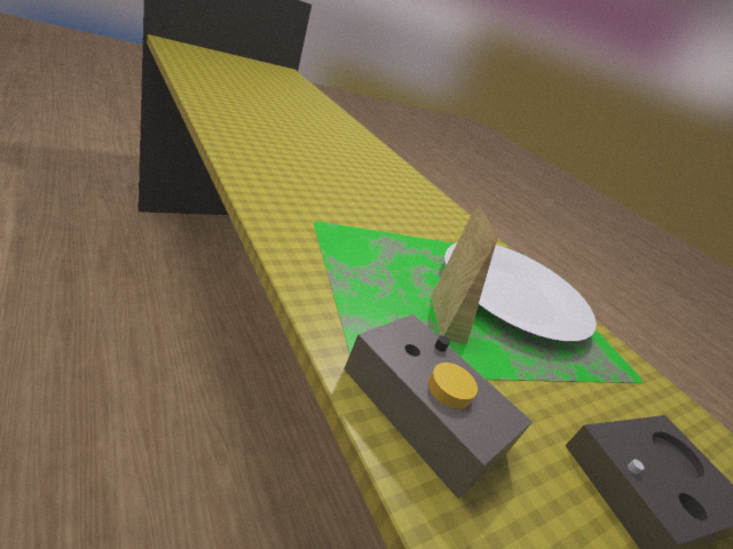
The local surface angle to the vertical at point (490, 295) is 89°.
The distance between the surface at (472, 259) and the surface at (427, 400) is 20.2 centimetres.
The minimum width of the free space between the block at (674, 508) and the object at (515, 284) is 13.1 centimetres.
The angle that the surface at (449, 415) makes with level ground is 0°.
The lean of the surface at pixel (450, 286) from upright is 0°.
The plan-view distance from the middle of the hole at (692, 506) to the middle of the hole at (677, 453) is 6.5 centimetres.
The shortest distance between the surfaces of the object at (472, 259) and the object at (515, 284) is 0.9 centimetres.
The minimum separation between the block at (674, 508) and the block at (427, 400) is 8.2 centimetres.
